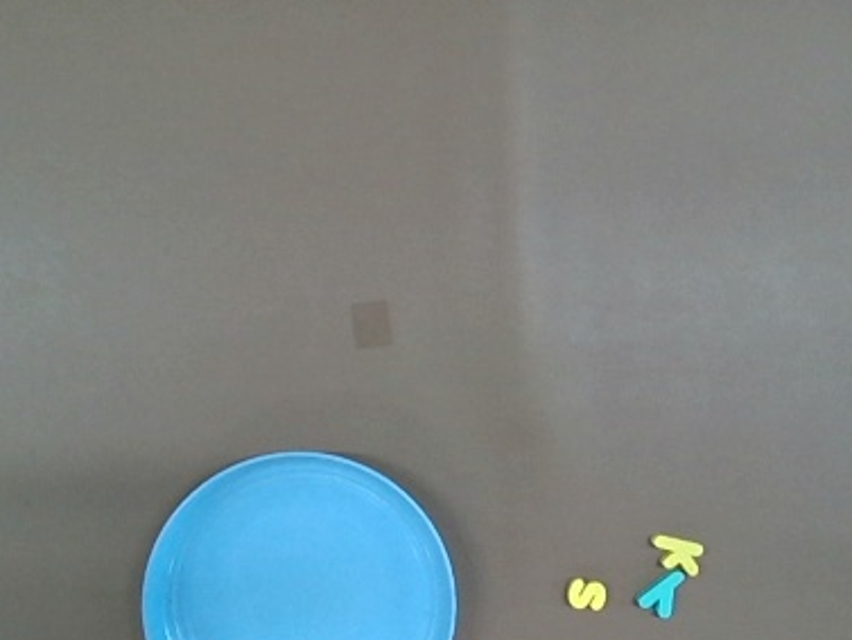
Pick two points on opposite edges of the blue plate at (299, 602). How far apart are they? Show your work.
True span ≈ 20.1 cm
Edge pixels: (141, 606), (457, 606)
Span in the image = 457 - 141 = 316 px
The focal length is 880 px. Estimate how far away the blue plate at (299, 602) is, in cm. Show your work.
Distance = focal length × true span / span in the image = 880 × 20.1 / 316 = 56.0 cm
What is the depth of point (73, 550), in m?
0.572
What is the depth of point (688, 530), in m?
0.585
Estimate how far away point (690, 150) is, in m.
0.575
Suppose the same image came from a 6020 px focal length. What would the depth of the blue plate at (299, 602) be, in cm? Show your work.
Distance = focal length × true span / span in the image = 6020 × 20.1 / 316 = 382.9 cm
